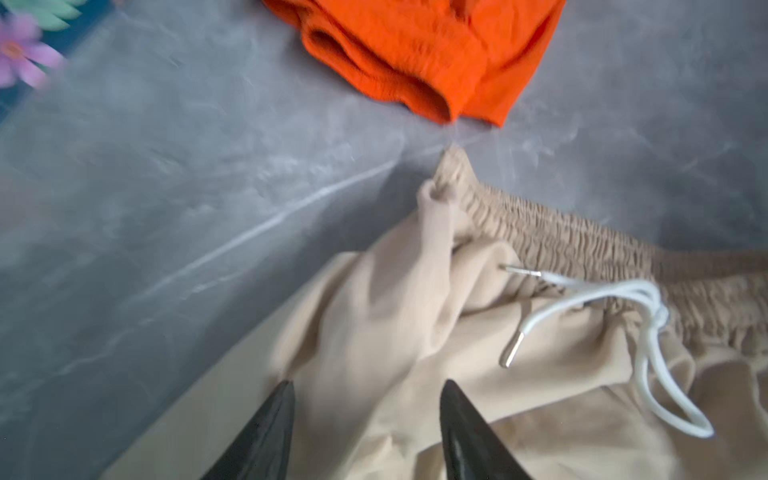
In the gripper's frame of reference, is the white drawstring up or down from the jaws' axis, and how much? Answer: A correction of 0.001 m up.
Robot self-check: advance 0.08 m in gripper direction; still short of the white drawstring? (yes/no) Answer: no
how far is the white drawstring off the gripper centerline, left or right? Answer: 0.148 m right, approximately.
